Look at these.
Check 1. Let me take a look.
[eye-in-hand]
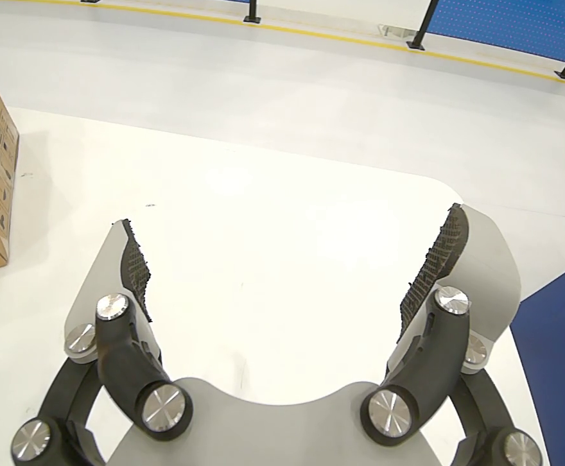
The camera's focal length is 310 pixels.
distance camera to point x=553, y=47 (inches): 92.2
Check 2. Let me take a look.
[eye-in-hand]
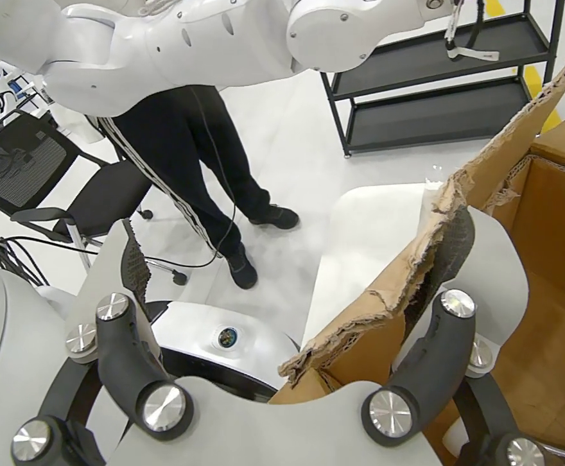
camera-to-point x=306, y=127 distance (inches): 66.4
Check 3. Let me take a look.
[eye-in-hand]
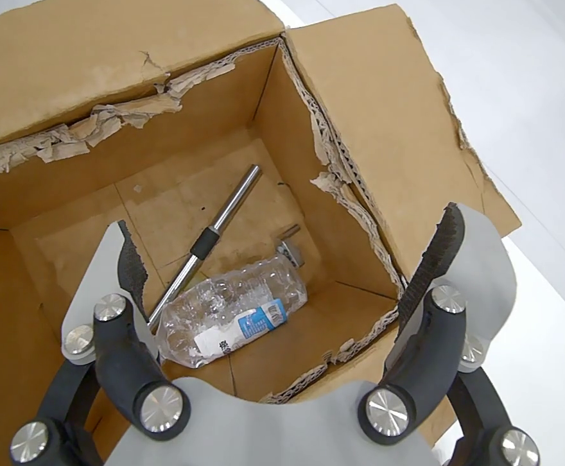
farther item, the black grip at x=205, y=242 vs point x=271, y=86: black grip at x=205, y=242
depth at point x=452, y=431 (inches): 16.0
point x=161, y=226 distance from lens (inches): 13.6
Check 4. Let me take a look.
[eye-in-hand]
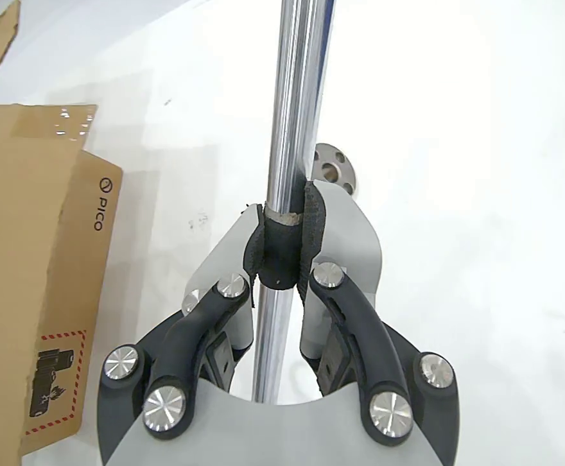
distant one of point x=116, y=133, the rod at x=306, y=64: point x=116, y=133
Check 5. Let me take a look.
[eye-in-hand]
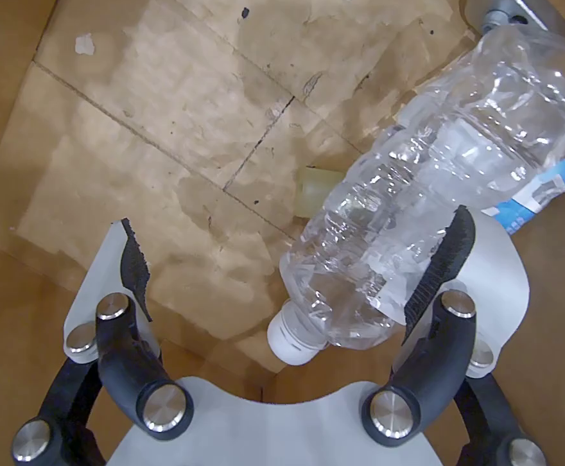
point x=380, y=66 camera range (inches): 5.3
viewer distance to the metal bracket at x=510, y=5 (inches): 4.2
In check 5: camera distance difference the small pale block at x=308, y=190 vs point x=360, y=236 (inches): 1.0
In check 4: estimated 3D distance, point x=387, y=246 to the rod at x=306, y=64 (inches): 7.5
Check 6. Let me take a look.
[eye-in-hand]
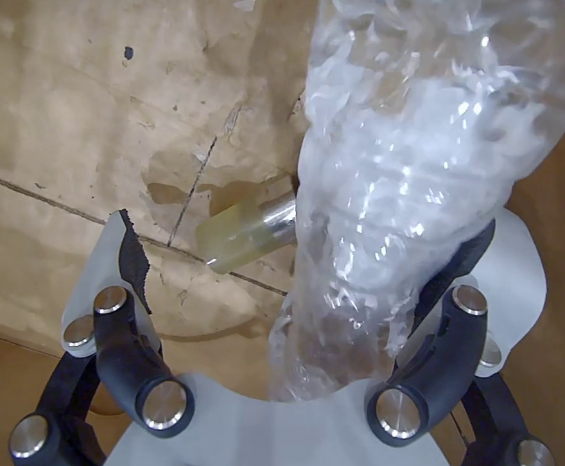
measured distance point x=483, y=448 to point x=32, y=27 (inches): 7.2
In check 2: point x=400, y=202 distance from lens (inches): 16.6
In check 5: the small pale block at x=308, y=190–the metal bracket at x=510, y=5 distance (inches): 4.7
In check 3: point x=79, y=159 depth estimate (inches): 9.5
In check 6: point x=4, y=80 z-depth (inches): 4.1
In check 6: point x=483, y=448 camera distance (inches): 2.9
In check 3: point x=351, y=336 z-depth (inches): 9.3
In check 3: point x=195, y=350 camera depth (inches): 11.9
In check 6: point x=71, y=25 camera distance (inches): 3.8
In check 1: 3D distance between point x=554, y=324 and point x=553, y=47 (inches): 121.7
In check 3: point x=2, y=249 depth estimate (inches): 11.4
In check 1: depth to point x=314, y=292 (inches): 13.5
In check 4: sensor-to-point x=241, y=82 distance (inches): 13.3
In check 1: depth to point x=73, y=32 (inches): 76.6
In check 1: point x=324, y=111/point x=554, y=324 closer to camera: point x=554, y=324
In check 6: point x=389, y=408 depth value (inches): 2.4
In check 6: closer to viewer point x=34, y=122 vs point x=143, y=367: point x=143, y=367
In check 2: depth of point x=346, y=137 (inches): 56.5
